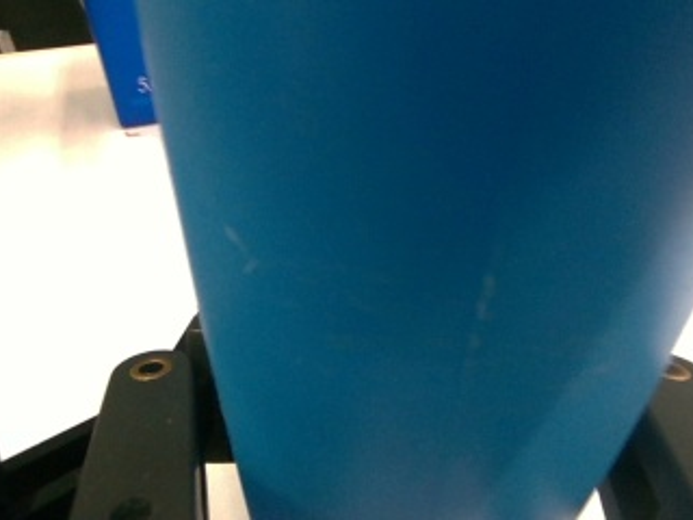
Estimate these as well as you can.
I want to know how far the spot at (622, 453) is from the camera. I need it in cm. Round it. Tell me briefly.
The distance from the camera to the spot at (622, 453) is 8 cm.
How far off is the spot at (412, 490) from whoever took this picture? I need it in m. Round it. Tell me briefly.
The z-distance from the camera to the spot at (412, 490) is 0.06 m.
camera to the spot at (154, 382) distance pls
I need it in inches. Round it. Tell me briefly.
The camera is separated from the spot at (154, 382) by 3 in.
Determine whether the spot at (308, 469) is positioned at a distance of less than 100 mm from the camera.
Yes
